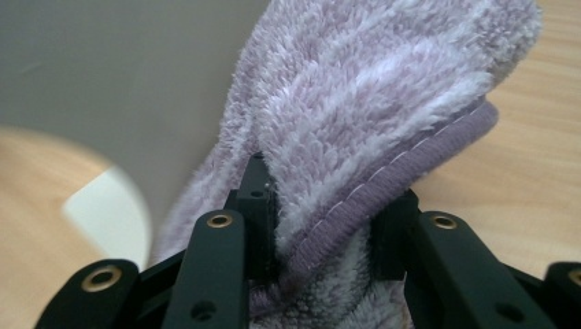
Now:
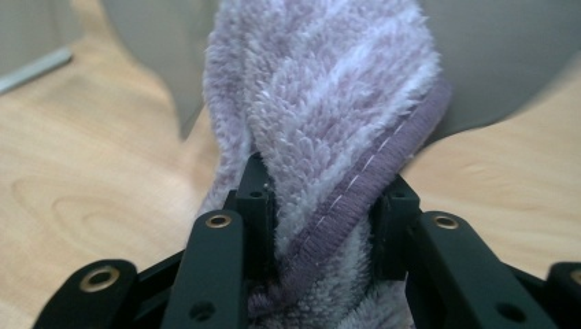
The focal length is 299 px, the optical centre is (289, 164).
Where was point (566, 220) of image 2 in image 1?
out of view
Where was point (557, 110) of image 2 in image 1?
out of view
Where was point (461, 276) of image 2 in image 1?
on the gripper
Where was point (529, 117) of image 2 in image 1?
out of view
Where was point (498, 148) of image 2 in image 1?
out of view
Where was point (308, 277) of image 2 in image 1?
moved
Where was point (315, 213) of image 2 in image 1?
moved
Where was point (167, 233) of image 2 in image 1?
hidden
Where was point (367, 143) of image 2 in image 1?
moved
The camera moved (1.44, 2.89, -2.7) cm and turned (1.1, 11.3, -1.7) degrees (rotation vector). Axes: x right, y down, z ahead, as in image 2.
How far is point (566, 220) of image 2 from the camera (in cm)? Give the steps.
In image 1: out of view, so can't triangulate
Estimated depth ≈ 19.6 cm
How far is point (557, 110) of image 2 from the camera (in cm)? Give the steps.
In image 1: out of view, so can't triangulate
Estimated depth ≈ 28.2 cm
